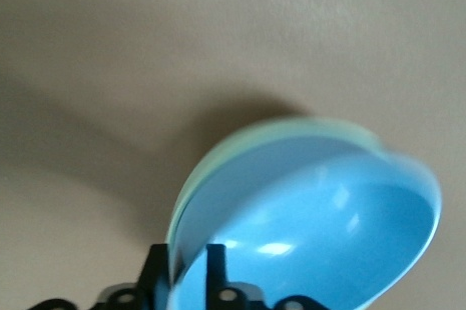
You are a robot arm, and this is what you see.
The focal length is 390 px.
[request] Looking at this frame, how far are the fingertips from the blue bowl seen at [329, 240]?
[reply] 11.4 cm, roughly.
